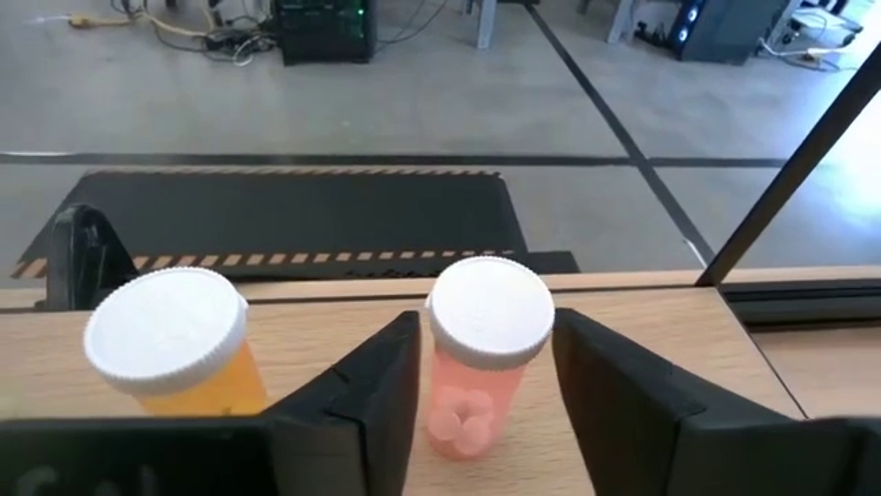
Prompt: Camera view: the white cap seen at (163,338) left or right of the gripper? Tell me briefly.
Response: Left!

Prompt: how far is the pink bottle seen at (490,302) off the gripper line vertically in the hand cam
Tell me briefly.
Response: 1.2 centimeters up relative to the gripper axis.

Prompt: What's the z-distance of the white cap seen at (163,338) from the camera? Tell me briefly.
Response: Estimated at 8.1 centimeters.

